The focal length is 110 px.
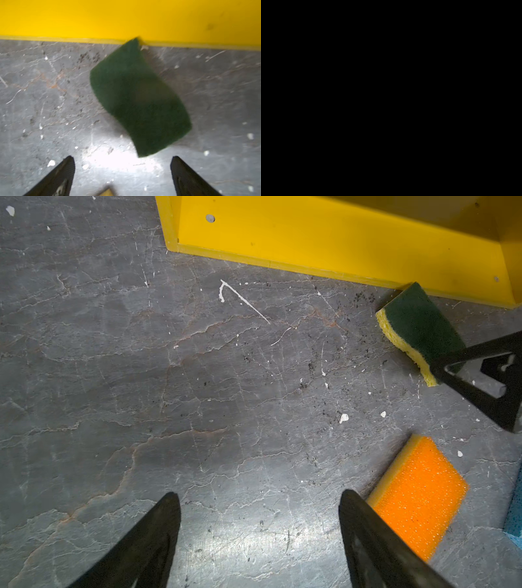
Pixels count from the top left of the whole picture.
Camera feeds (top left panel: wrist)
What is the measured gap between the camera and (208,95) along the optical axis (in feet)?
0.45

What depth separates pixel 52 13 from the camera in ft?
0.45

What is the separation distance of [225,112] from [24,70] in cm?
27.4

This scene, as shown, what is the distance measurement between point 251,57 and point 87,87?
0.20 meters

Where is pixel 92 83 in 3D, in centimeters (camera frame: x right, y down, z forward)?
(-5.1, -1.7, 14.1)

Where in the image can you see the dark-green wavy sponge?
(140,100)

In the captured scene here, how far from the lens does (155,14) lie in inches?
5.10

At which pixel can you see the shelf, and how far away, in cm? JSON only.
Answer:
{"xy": [125, 17], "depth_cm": 13.2}

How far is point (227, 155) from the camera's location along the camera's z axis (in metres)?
0.14

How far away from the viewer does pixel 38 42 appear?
0.494 ft

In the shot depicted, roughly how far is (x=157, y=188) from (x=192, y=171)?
92 mm

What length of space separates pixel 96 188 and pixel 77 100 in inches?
4.59

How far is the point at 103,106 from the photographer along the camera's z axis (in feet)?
0.46

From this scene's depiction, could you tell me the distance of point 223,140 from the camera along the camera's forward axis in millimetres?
137

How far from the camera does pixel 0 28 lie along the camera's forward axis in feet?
0.47

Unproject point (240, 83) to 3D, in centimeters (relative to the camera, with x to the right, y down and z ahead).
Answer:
(12.6, -1.5, 13.6)
